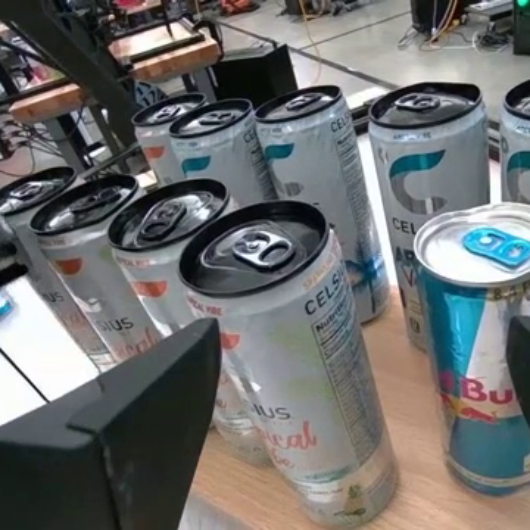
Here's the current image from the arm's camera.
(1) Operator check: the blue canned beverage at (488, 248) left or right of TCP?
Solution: Right
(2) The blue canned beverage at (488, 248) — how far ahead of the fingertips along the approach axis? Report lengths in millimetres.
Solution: 63 millimetres
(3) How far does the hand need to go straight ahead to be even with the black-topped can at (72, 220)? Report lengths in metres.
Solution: 0.115 metres
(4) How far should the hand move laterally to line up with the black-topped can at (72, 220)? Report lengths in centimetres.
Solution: Left by 12.5 centimetres
